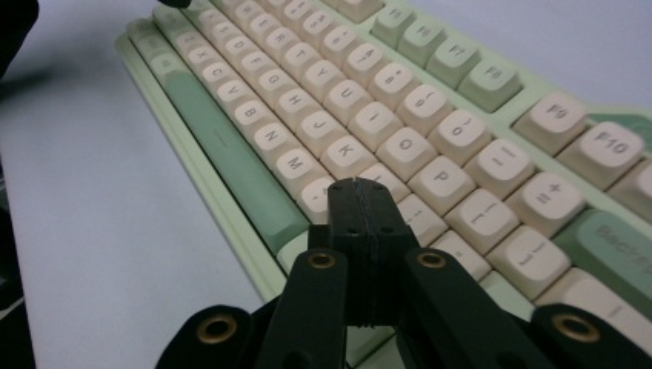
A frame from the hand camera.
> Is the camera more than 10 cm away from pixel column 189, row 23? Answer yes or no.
yes
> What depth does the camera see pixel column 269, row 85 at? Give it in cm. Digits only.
16.1
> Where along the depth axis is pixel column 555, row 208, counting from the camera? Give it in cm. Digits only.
10.6
